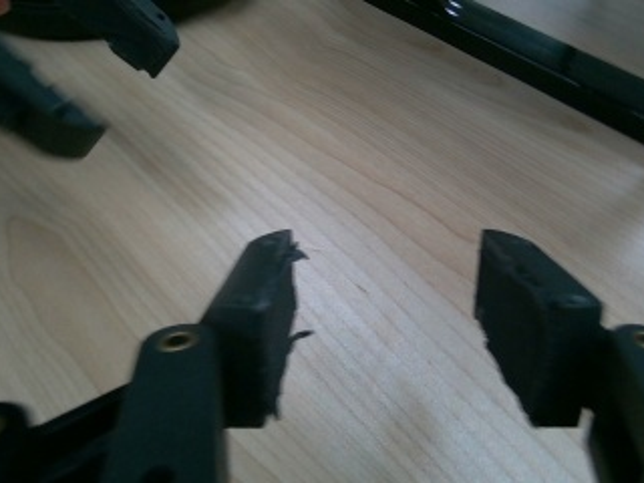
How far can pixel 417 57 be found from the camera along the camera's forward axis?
24.3cm

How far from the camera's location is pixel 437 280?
169 millimetres

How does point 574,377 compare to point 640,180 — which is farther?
point 640,180

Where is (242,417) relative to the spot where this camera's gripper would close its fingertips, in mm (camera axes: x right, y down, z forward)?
(-30, 23, -37)

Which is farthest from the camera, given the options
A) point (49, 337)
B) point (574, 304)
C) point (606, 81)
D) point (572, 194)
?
point (606, 81)

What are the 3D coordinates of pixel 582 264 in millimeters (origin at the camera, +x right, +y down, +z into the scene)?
(105, 9, 170)

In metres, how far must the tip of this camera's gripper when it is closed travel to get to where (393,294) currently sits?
0.058

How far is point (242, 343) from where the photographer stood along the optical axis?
70 mm

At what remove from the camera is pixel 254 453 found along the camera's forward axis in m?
0.140

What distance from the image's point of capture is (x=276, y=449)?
140mm

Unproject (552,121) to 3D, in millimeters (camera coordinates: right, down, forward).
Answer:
(116, -61, 213)

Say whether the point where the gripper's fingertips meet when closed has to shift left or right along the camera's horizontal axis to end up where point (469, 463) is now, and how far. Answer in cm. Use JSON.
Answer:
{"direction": "right", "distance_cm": 3.0}

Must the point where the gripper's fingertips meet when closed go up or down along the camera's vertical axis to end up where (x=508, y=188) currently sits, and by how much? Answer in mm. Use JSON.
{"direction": "up", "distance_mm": 30}

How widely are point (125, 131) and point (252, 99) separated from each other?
6.4cm

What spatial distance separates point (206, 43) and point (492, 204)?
0.605 feet

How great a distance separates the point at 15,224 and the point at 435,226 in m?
0.178

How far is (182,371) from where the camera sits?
2.42 inches

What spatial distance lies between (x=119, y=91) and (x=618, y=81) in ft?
0.841

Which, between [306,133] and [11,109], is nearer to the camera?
[11,109]

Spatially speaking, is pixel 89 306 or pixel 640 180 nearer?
pixel 89 306

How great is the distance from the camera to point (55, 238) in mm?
188

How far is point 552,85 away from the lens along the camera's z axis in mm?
218

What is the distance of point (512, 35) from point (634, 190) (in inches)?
4.24

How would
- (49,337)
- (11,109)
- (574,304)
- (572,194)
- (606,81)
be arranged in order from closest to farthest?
1. (574,304)
2. (11,109)
3. (49,337)
4. (572,194)
5. (606,81)

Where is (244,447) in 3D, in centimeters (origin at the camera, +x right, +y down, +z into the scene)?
(-2.5, 6.6, 14.1)

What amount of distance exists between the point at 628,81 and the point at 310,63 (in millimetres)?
165

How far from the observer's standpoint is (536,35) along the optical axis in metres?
0.232
